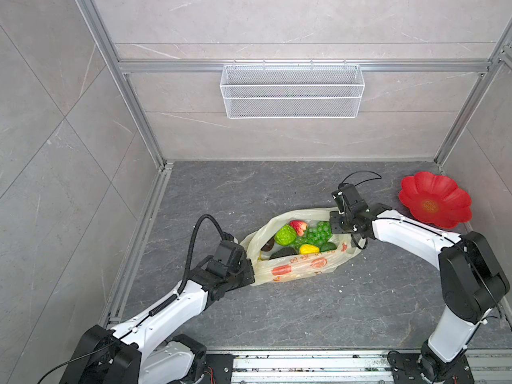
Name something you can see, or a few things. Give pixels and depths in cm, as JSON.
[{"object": "white wire mesh basket", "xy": [249, 94], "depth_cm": 90.2}]
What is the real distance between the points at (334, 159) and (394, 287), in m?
0.570
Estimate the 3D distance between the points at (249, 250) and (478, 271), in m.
0.576
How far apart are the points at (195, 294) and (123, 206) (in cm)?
60.8
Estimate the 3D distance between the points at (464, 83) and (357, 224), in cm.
70.2
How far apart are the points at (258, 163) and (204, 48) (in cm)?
47.7
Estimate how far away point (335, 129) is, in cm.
115.4
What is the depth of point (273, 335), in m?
0.808
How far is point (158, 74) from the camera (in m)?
0.978
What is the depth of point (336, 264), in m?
0.885
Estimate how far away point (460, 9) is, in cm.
82.9
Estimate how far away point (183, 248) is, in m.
0.980
